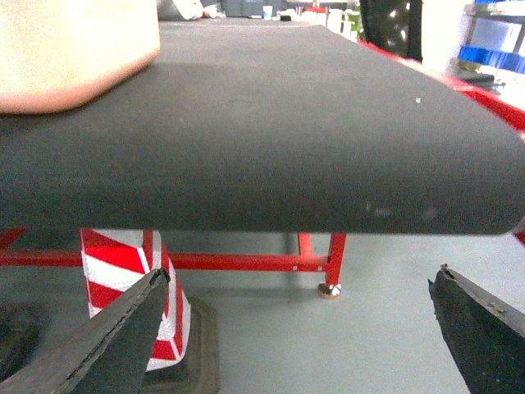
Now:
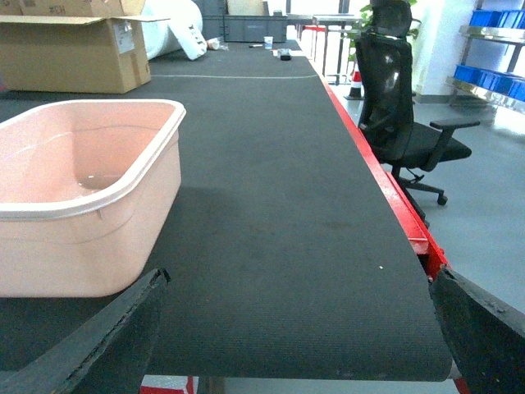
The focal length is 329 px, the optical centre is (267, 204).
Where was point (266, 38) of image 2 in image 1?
[265, 8]
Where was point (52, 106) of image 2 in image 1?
out of view
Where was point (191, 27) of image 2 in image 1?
out of view
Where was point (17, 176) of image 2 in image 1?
out of view
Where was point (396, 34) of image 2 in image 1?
out of view
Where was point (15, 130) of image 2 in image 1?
out of view
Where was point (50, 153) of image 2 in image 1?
out of view
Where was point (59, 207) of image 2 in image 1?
out of view
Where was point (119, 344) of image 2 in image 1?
on the gripper
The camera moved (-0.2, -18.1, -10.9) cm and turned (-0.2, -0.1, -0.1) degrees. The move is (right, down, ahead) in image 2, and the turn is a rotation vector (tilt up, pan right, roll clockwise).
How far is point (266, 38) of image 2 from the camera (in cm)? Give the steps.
Match in image 1: (265, 8)
Lens distortion: small
Corrected for the turn = (265, 8) rotated by (0.2, 0.1, 0.1) degrees = (266, 6)
Parallax in y = 6 - 38 = -32 px
Pixels from centre = 6 - 204 = -198 px
Depth = (focal length * move down - pixels from centre * move ahead) / parallax = (329 * (-18.1) - (-198) * (-10.9)) / (-32) = (-5954.9 - 2158.2) / (-32) = -8113.1 / (-32) = 253.5 cm
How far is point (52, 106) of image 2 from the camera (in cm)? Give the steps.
Match in image 1: out of view, so can't triangulate
Depth ≈ 51.5 cm
